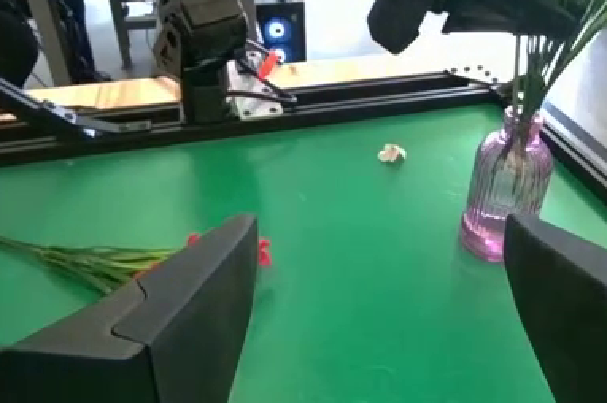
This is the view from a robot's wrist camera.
Prompt: you're the gripper. is the pink vase at column 512, row 172 less than 53 cm from your fingertips? True or false?
Response: True

